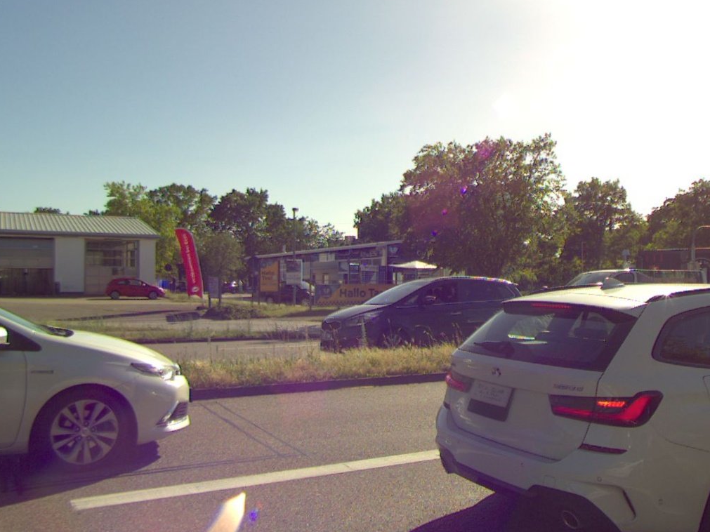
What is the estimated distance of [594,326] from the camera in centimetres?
360

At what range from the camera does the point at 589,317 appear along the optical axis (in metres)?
3.64

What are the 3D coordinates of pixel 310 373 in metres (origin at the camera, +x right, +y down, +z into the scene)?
(-0.59, 1.40, 9.41)

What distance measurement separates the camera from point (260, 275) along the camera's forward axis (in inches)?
1415

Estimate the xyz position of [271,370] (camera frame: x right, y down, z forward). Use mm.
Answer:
(-1088, 1330, 9236)

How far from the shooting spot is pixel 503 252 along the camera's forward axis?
1234 inches

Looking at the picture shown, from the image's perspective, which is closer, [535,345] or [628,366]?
[628,366]

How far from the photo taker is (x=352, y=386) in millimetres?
9194

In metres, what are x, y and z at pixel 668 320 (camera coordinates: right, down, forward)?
(1.70, 0.28, 3.64)

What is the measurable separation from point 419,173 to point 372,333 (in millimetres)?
19860

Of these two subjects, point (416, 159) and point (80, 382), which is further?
point (416, 159)

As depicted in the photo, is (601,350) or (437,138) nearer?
(601,350)

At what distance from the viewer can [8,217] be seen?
180 feet

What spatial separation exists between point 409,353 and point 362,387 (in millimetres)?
1801

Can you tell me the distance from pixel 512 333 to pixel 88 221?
57.4m

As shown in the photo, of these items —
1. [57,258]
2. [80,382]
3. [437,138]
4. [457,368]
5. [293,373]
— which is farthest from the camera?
[57,258]

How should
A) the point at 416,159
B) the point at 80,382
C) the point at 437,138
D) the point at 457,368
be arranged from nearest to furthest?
the point at 457,368 < the point at 80,382 < the point at 437,138 < the point at 416,159

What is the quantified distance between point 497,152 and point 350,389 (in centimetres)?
2469

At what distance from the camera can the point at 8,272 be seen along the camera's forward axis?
5265 centimetres

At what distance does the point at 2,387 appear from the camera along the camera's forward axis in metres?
5.18

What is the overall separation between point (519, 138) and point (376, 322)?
23.1m

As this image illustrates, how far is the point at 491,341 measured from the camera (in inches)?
154

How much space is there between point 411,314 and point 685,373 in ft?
30.4
